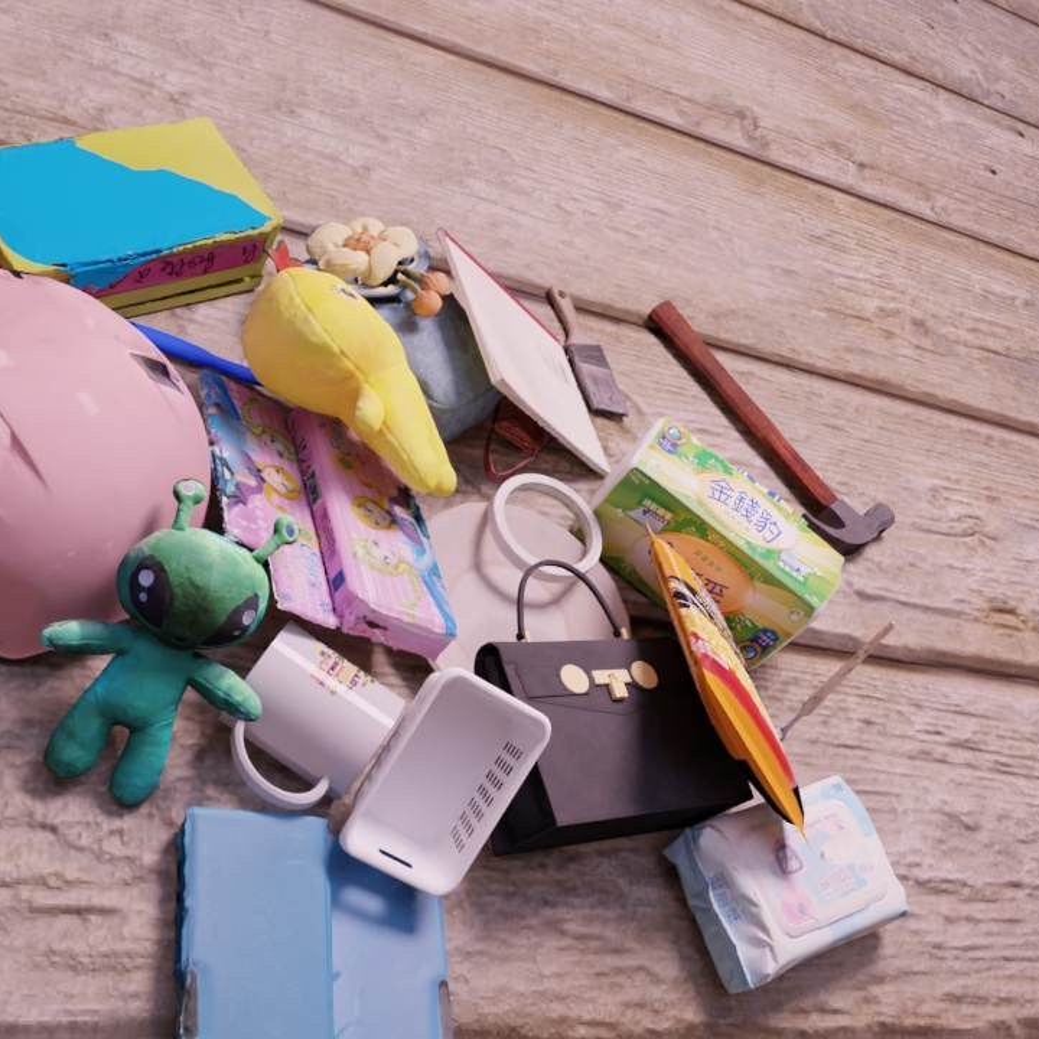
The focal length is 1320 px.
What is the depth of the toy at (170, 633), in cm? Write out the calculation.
Endpoints: (292, 520), (57, 777)
True size ≈ 20.2 cm
Size in the image = √((292 - 57)² + (777 - 520)²) = 348 px
Distance from the camera = focal length × true size / size in the image = 1320 × 20.2 / 348 = 76.6 cm
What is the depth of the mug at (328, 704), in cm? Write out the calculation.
Endpoints: (348, 660), (255, 792)
True size ≈ 10.0 cm
Size in the image = √((348 - 255)² + (792 - 660)²) = 161 px
Distance from the camera = focal length × true size / size in the image = 1320 × 10.0 / 161 = 82.0 cm
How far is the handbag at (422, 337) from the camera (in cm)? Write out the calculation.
Endpoints: (325, 223), (486, 419)
True size ≈ 19.7 cm
Size in the image = √((486 - 325)² + (419 - 223)²) = 254 px
Distance from the camera = focal length × true size / size in the image = 1320 × 19.7 / 254 = 102.4 cm
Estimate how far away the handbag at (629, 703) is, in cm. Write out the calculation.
Endpoints: (515, 794), (751, 793)
True size ≈ 16.4 cm
Size in the image = √((751 - 515)² + (794 - 793)²) = 236 px
Distance from the camera = focal length × true size / size in the image = 1320 × 16.4 / 236 = 91.7 cm
